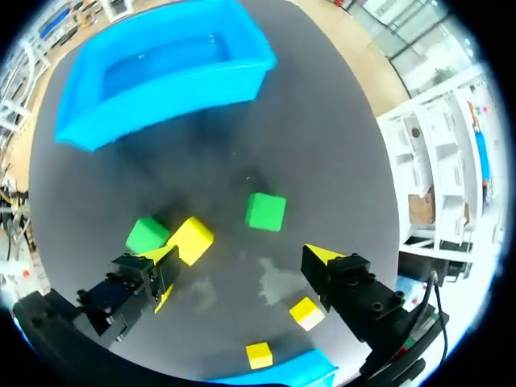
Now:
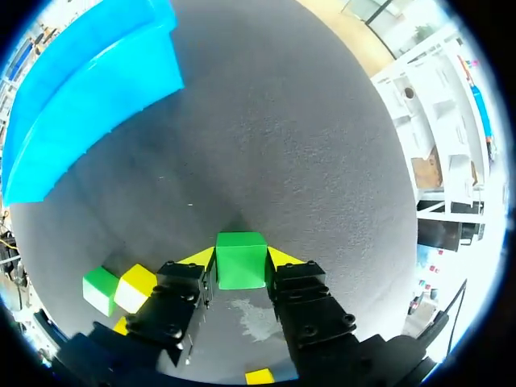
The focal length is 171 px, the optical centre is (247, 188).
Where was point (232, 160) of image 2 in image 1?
[280, 157]
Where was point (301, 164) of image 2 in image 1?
[321, 170]
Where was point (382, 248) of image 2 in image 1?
[368, 245]
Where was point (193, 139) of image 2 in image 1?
[257, 139]
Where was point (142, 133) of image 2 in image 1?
[219, 124]
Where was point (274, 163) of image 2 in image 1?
[304, 165]
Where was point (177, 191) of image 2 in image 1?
[241, 169]
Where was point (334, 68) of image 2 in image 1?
[352, 108]
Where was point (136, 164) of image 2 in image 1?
[211, 144]
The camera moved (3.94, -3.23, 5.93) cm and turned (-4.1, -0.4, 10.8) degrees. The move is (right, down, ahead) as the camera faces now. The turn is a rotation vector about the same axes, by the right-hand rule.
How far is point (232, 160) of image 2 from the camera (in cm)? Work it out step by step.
In image 1: (280, 157)
Lens distortion: small
Without the rotation = (280, 157) rotated by (4.1, 0.4, -10.8) degrees = (274, 138)
Parallax in x = 274 − 232 = 42 px
Pixels from centre = 274 − 247 = 27 px
Depth = (focal length × move right − pixels from centre × move ahead) / parallax = (171 × 3.94 − 27 × 5.93) / 42 = (673.74 − 160.11) / 42 = 513.63 / 42 = 12.2 cm
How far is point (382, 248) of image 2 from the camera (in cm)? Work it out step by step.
In image 1: (368, 245)
Lens distortion: too large to triangulate
Depth by eye ≈ 13.5 cm
